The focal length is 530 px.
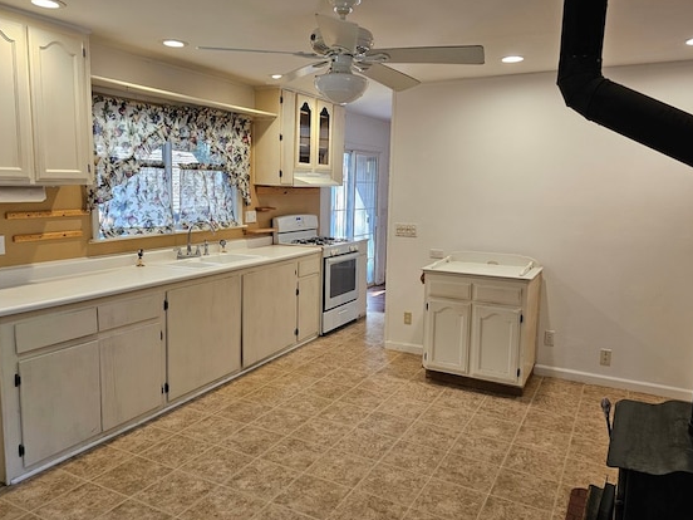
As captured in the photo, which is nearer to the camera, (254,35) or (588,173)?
(254,35)

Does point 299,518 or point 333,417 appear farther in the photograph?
point 333,417

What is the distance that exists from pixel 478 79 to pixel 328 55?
7.48ft

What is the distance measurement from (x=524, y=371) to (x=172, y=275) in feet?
8.44

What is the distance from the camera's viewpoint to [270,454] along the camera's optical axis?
2980mm

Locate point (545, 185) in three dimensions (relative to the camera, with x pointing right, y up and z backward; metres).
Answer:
(1.60, 0.60, -4.22)

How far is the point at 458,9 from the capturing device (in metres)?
2.63

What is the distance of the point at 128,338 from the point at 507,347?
2570 millimetres

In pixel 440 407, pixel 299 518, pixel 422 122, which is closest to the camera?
pixel 299 518

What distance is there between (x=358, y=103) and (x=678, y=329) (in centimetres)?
391

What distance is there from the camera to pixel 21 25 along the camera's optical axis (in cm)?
275

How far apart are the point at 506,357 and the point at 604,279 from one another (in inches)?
40.7

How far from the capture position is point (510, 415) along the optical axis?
3575mm

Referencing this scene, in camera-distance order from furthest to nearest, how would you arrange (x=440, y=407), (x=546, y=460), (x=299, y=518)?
(x=440, y=407) → (x=546, y=460) → (x=299, y=518)

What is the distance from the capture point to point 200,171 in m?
4.41

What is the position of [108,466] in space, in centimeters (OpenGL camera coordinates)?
(-127, -110, -280)

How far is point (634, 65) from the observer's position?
382cm

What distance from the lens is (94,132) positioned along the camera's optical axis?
136 inches

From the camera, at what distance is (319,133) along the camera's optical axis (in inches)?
213

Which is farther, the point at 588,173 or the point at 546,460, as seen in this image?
the point at 588,173

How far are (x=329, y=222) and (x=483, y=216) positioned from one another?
2.53m

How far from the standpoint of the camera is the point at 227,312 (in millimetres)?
3877

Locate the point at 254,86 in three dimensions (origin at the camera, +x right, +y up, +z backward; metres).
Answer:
(-0.86, 1.62, -4.86)
